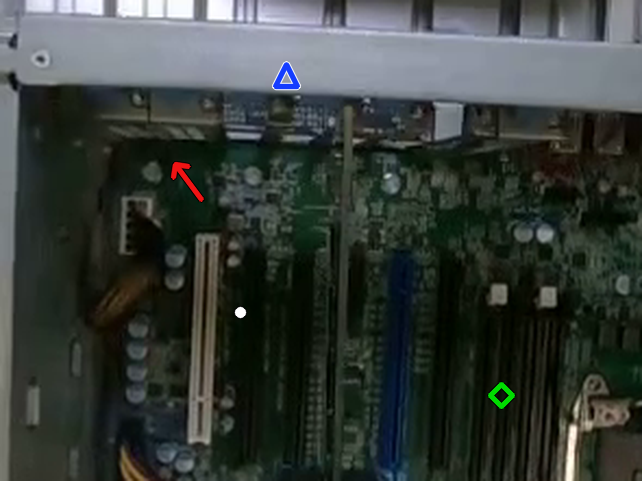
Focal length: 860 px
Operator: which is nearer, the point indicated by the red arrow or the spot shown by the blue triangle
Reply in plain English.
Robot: The spot shown by the blue triangle, by the look of it.
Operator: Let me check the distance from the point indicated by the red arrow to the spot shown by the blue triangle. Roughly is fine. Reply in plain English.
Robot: It's about 16 centimetres.
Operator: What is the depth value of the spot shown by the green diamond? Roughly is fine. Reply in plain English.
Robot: Its depth is about 37 centimetres.
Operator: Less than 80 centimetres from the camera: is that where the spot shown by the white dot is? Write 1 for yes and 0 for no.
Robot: 1
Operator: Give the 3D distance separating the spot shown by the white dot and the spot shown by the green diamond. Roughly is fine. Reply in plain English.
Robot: About 12 centimetres.
